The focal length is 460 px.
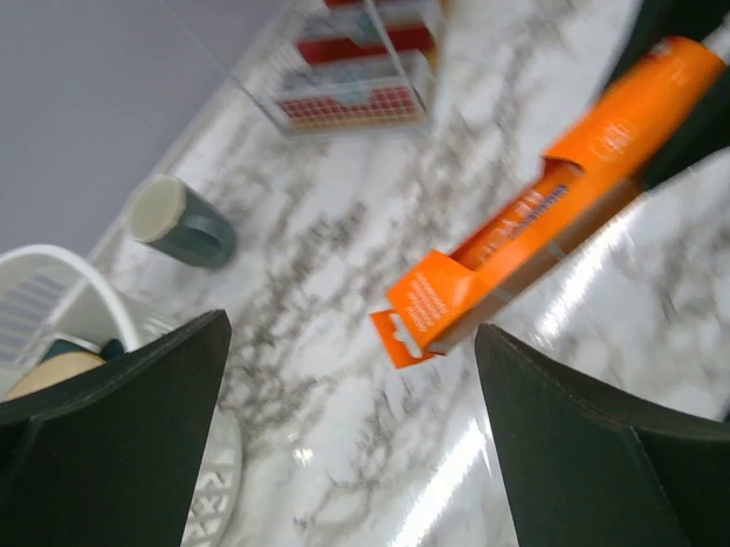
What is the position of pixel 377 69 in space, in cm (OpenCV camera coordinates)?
(1.4, -23.2, 52.0)

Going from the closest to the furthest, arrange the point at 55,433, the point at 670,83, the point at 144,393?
the point at 55,433
the point at 144,393
the point at 670,83

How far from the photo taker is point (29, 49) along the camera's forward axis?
1.753ft

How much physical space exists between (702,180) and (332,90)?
0.384 m

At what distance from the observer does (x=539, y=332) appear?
15.93 inches

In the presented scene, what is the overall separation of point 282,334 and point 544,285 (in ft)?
0.912

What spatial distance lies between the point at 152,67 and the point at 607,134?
65.0 centimetres

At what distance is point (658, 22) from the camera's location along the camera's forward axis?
168mm

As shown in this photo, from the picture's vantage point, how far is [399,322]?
0.753 feet

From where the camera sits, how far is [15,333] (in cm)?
55.7

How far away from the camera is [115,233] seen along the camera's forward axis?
70.0 cm

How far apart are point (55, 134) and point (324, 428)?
0.516m

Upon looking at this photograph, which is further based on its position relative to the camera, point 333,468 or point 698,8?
point 333,468

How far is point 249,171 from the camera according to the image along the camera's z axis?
0.625 metres

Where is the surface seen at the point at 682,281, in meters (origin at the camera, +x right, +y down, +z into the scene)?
(0.263, 0.006, 0.375)

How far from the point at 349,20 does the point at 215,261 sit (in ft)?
1.126

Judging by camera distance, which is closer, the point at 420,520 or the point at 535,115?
the point at 420,520

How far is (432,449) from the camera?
0.405m

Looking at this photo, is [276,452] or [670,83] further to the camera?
[276,452]

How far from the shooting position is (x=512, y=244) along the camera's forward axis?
7.60 inches

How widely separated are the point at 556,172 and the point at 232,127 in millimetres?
578

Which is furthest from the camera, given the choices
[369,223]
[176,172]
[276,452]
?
[176,172]

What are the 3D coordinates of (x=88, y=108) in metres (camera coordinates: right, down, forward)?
(-0.370, -0.221, 0.608)
